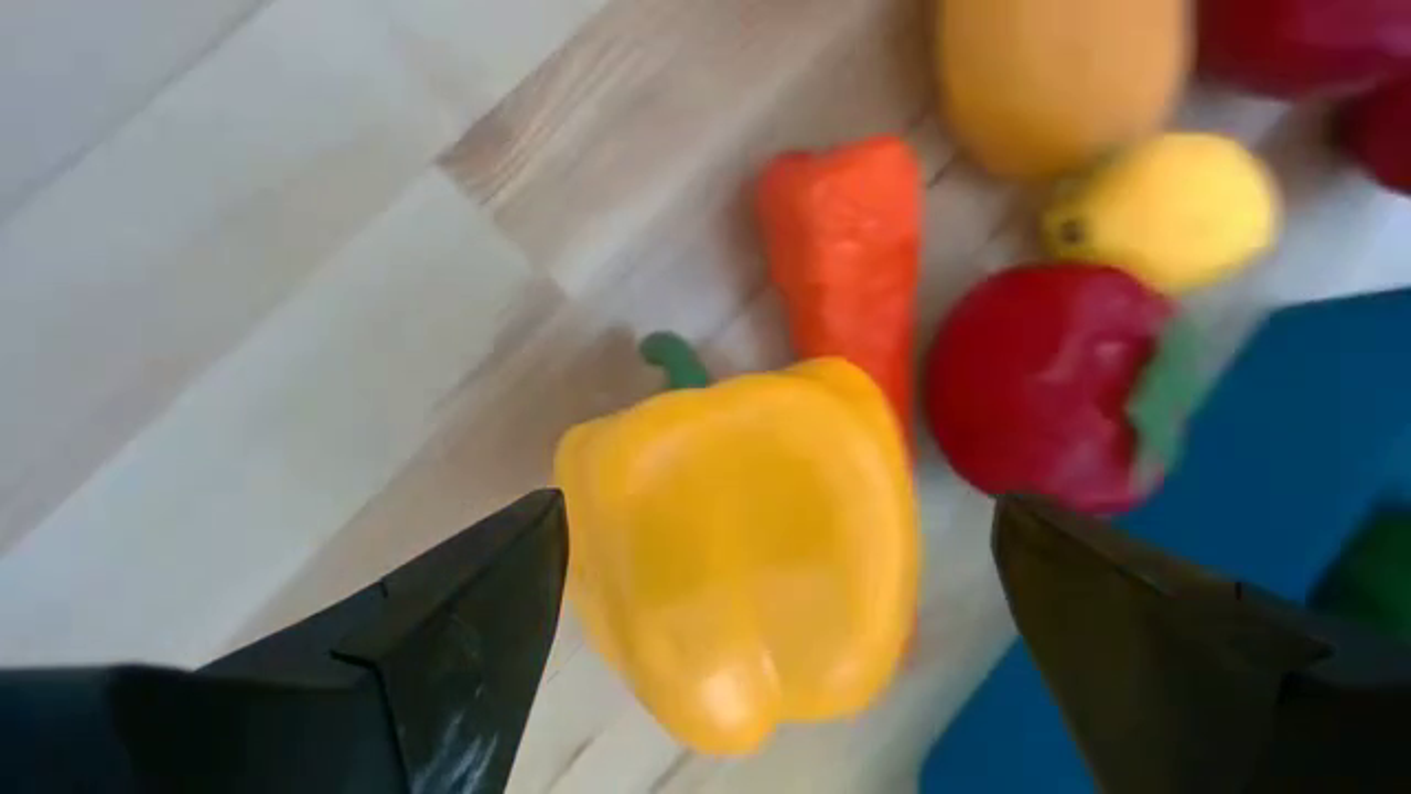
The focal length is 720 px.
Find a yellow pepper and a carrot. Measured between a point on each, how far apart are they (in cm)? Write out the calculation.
Yellow pepper: pixel (746, 541), depth: about 12.8 cm
Carrot: pixel (841, 239), depth: about 17.0 cm
Difference across the image: about 6.8 cm
Depth difference = 17.0 - 12.8 = 4.2 cm
Distance = sqrt(difference across the image^2 + depth difference^2) = sqrt(6.8^2 + 4.2^2) = 8.0 cm
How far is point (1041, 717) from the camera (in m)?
0.213
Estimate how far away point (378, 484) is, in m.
0.168
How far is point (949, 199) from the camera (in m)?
0.213
